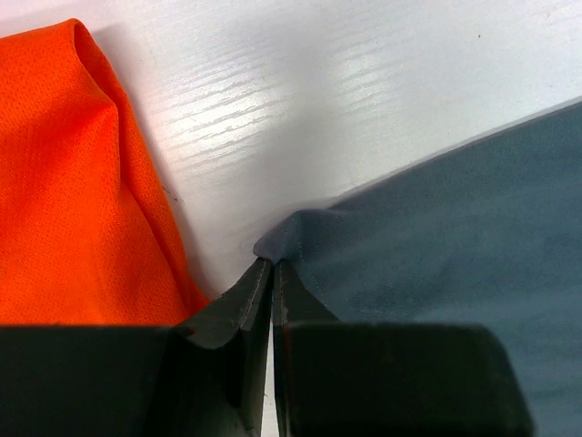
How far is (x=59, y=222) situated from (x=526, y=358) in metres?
0.21

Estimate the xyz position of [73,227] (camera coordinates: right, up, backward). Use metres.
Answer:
(-0.078, -0.001, -0.128)

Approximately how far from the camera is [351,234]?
5.85 inches

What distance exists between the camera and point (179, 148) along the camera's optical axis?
0.14 meters

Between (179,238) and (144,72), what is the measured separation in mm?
64

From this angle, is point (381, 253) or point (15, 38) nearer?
point (15, 38)

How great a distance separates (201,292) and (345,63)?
0.362 feet

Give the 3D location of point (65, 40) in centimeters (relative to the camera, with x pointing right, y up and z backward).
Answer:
(-6.6, 5.4, -10.4)

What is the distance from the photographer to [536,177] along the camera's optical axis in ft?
0.46

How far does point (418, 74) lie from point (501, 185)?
56 mm

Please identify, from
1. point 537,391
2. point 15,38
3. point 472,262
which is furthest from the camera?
point 537,391

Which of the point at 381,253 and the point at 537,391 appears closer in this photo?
the point at 381,253

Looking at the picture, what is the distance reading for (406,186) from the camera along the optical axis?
0.465 feet

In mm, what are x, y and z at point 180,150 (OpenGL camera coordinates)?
(-42, 29, -140)

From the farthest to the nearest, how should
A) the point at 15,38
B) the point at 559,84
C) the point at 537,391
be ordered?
the point at 537,391 → the point at 559,84 → the point at 15,38

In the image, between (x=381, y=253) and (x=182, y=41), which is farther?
(x=381, y=253)

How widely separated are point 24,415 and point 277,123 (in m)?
0.12

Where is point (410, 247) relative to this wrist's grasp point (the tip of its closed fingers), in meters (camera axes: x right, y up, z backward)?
(0.057, 0.007, 0.000)

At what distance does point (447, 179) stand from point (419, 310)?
0.06 metres

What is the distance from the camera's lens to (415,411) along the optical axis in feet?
0.10

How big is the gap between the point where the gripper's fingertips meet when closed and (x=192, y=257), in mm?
37

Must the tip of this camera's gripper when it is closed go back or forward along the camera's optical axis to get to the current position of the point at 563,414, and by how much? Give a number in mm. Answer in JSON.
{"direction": "forward", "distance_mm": 30}

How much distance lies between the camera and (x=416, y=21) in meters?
0.12

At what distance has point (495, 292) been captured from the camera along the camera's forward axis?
0.16m

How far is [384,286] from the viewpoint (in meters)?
0.16

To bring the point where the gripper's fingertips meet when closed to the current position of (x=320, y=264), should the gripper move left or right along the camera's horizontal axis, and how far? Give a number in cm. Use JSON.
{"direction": "right", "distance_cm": 2.0}

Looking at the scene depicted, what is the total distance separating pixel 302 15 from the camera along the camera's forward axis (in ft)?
0.40
